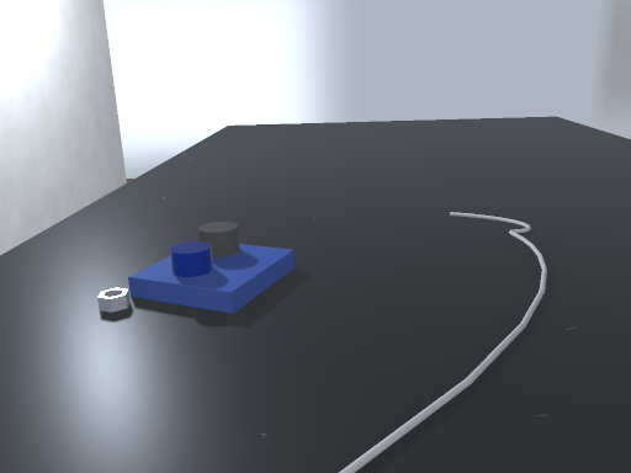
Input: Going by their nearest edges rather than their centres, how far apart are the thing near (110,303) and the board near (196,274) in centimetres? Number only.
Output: 1
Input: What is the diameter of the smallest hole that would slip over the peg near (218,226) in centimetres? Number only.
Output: 3
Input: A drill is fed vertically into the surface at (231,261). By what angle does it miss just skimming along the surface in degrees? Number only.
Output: 88
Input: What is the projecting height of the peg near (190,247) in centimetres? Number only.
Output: 2
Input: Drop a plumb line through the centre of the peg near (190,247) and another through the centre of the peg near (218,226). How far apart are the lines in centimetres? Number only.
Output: 5
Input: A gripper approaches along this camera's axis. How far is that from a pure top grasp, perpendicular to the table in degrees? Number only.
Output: 73
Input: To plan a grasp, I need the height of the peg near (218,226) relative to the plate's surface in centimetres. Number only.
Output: 2
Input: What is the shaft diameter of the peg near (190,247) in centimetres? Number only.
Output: 3
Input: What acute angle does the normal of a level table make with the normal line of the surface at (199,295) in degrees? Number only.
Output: 89
